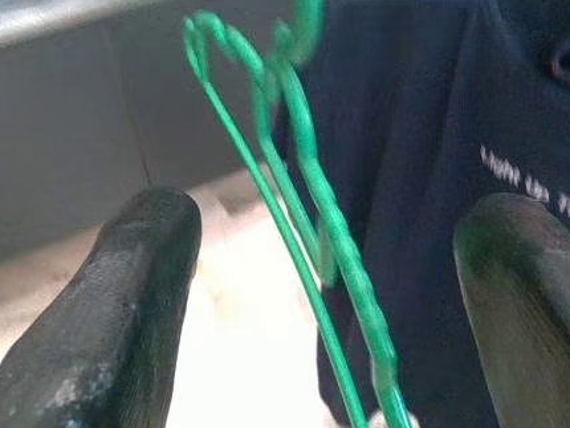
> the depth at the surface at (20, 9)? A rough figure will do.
10 cm.
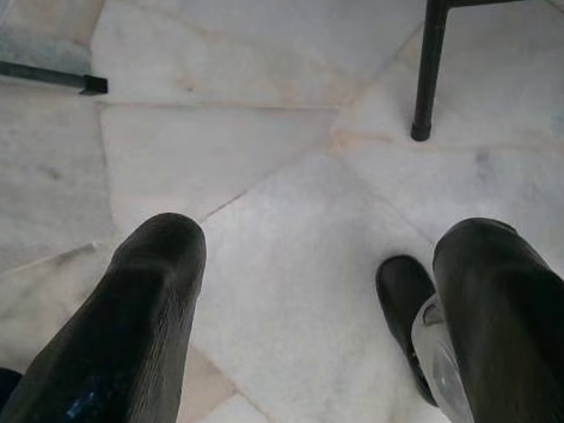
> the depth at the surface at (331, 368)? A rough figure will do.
60 cm.
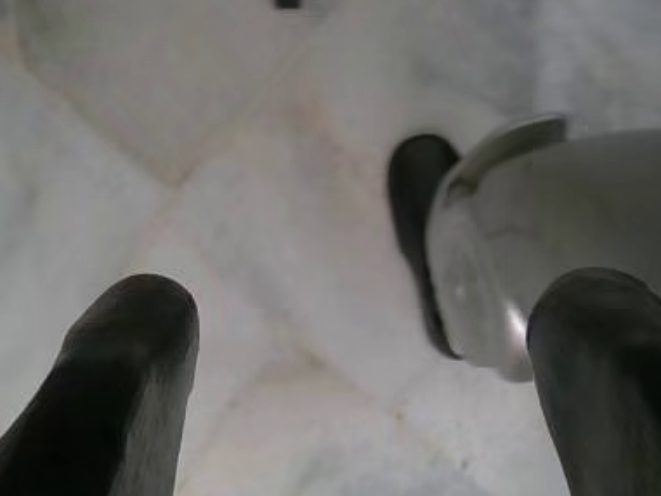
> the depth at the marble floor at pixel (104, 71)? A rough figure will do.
57 cm.
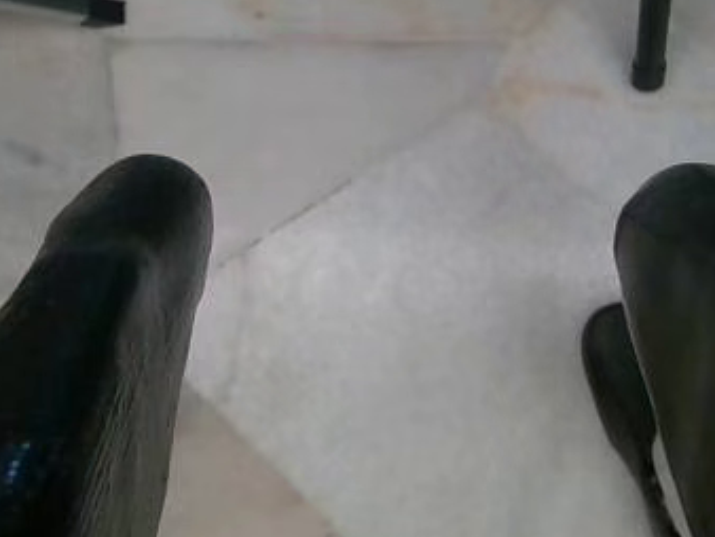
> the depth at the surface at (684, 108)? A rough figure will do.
61 cm.
